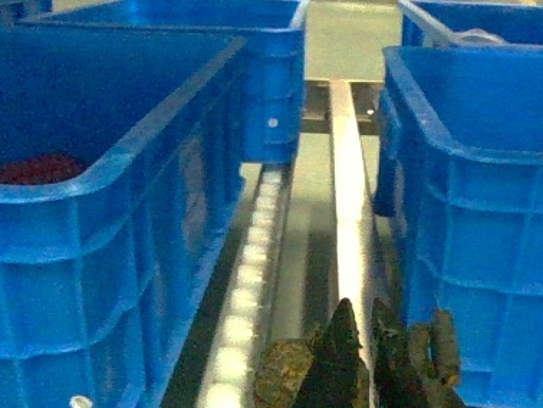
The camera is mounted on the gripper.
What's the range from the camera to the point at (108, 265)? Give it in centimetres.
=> It's about 27.3 centimetres away.
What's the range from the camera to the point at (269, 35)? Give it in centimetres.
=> It's about 64.6 centimetres away.
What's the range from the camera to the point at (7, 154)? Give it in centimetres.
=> It's about 69.9 centimetres away.
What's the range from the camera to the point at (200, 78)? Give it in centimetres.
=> It's about 43.0 centimetres away.
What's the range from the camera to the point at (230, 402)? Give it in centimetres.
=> It's about 37.2 centimetres away.
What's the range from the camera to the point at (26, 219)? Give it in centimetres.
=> It's about 23.7 centimetres away.
